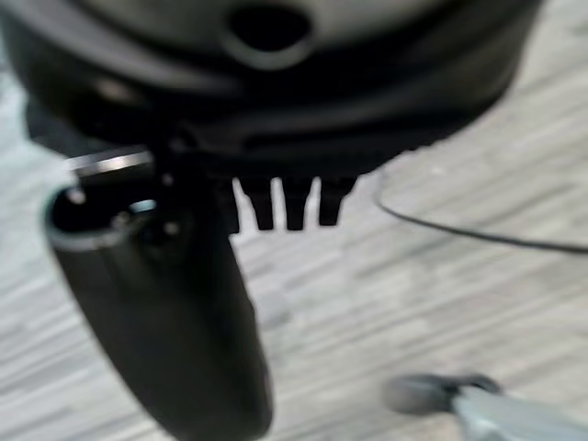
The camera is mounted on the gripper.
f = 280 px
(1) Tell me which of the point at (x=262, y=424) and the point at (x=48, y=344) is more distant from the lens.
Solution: point at (x=48, y=344)
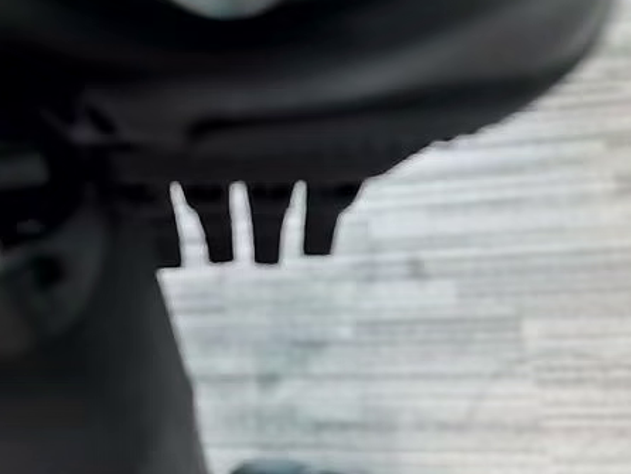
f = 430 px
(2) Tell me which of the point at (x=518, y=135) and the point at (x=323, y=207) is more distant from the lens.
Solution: point at (x=518, y=135)
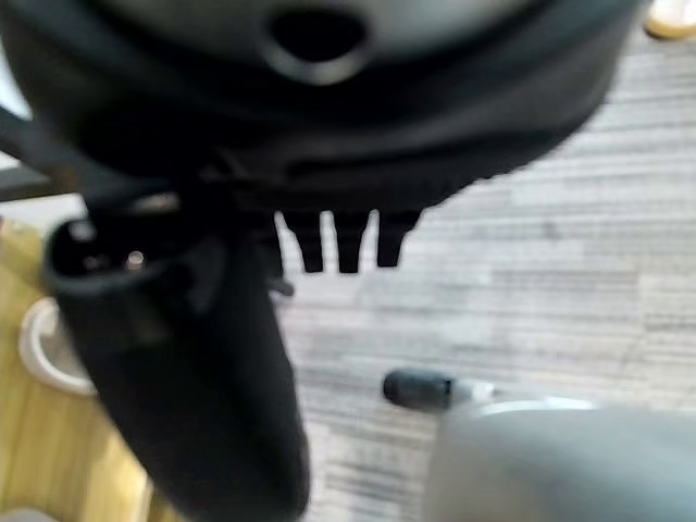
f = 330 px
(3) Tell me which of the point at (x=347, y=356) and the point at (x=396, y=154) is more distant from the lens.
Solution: point at (x=347, y=356)
